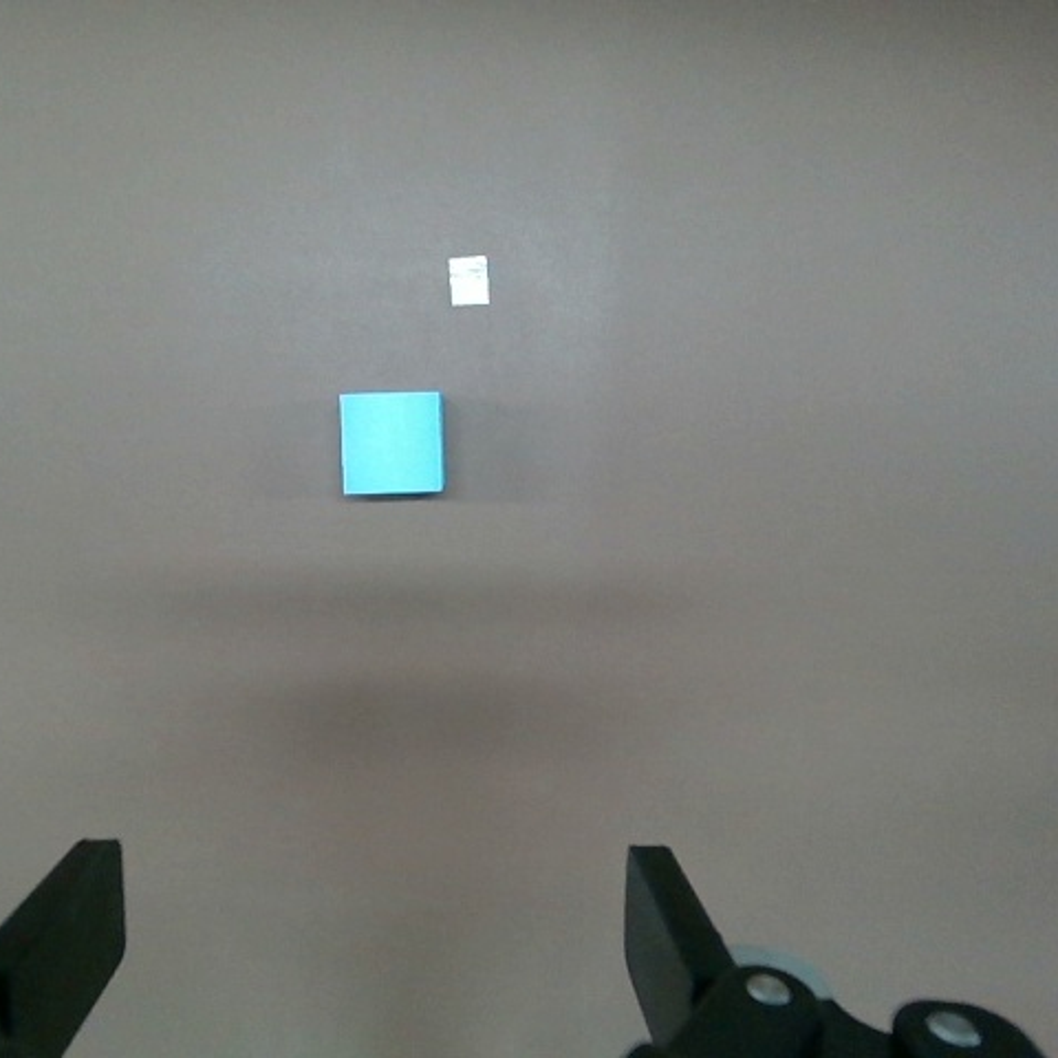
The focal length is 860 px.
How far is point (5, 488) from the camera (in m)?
0.582
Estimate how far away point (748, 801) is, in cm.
60.8
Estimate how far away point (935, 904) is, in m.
0.618
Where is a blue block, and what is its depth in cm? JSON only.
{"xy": [393, 430], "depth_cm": 51.8}
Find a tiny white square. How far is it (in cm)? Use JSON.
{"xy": [466, 270], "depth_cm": 55.4}
